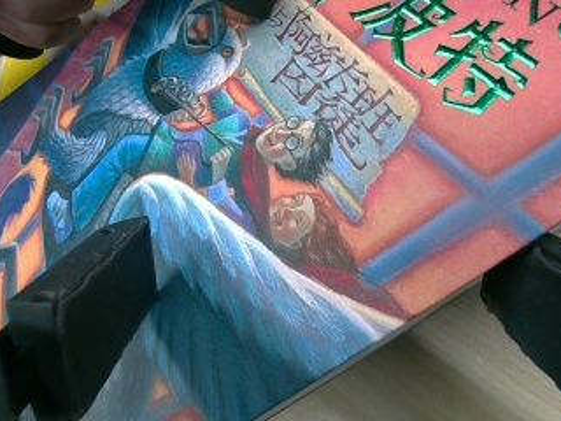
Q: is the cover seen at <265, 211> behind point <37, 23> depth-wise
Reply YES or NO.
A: NO
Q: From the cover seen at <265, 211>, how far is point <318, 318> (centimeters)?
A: I get 2.9 centimeters.
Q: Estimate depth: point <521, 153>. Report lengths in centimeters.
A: Approximately 8.0 centimeters.
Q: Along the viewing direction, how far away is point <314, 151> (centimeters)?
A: Approximately 9.7 centimeters.
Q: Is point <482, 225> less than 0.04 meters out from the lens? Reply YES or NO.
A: NO
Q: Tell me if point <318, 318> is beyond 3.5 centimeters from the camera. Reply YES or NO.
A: YES
